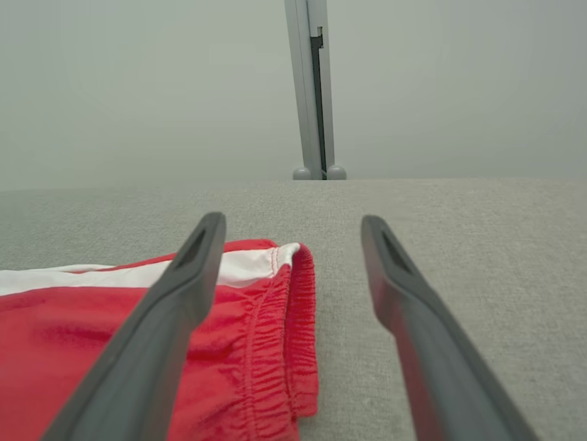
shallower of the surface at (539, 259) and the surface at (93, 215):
surface at (539, 259)
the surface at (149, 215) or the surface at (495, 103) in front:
surface at (149, 215)
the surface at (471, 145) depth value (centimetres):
61
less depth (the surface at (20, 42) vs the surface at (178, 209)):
surface at (178, 209)
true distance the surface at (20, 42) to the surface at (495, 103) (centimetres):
91
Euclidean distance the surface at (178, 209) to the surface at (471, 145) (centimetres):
52
